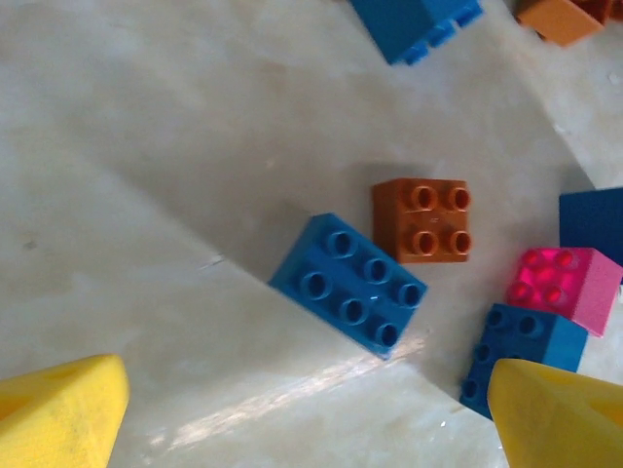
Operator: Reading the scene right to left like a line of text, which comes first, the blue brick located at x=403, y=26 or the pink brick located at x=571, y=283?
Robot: the pink brick
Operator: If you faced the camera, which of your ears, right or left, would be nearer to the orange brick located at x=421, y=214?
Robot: left
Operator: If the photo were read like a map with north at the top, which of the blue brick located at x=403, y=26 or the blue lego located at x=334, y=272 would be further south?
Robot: the blue lego
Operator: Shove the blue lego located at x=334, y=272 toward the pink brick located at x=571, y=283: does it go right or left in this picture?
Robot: right
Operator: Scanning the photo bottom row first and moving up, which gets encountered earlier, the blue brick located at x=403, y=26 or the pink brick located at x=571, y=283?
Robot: the pink brick
